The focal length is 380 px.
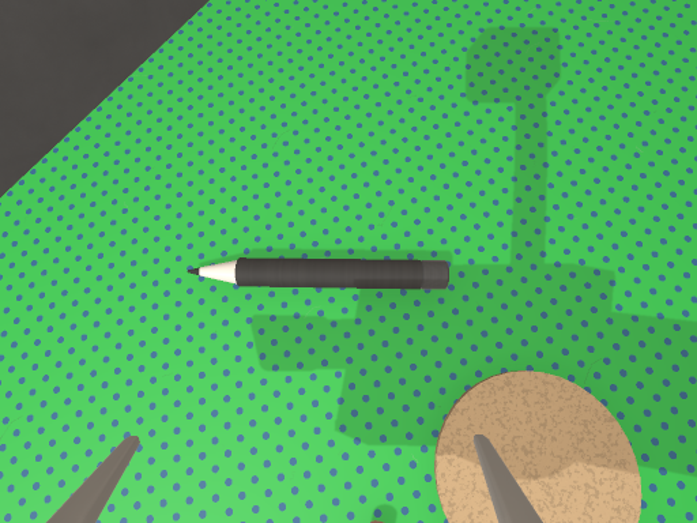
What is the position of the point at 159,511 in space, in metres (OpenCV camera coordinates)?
(-0.088, 0.116, 0.176)

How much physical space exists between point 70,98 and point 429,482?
423 mm

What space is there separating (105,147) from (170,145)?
0.128 ft

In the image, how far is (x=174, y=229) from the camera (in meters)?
0.209

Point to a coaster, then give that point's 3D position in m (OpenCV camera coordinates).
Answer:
(539, 450), at (0.087, 0.085, 0.172)

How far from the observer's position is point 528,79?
0.726 feet

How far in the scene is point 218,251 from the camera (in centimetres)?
20.5

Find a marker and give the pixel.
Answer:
[331,273]

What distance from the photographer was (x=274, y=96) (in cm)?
22.6

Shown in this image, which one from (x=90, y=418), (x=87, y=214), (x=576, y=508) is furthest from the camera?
(x=87, y=214)

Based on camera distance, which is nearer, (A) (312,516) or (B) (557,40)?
(A) (312,516)

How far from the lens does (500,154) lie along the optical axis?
0.211 metres

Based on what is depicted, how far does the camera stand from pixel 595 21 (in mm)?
229

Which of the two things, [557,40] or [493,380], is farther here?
[557,40]

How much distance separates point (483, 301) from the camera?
192 millimetres

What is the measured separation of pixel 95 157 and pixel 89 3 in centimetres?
19.0

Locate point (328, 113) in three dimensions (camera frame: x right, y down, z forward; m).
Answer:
(-0.012, -0.086, 0.222)

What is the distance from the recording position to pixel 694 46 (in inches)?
8.73

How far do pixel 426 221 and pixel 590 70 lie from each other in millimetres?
135
